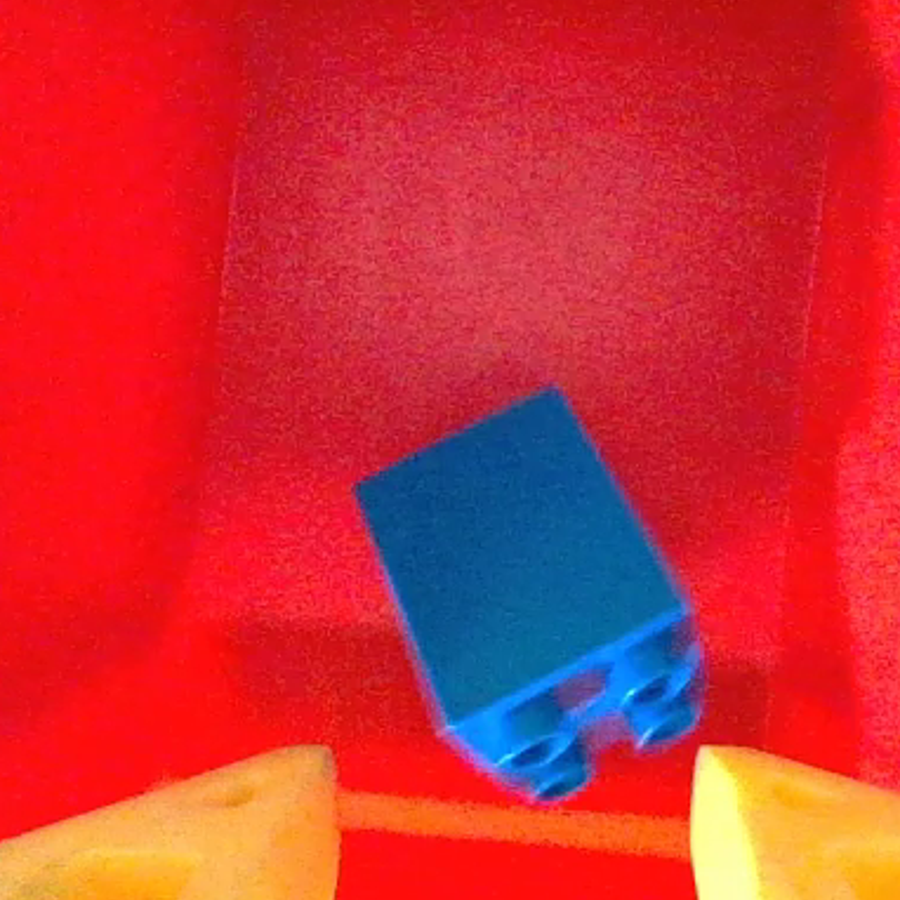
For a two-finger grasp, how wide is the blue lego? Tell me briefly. Maybe 3.3cm.
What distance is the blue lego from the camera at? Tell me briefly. Approximately 11.7cm.
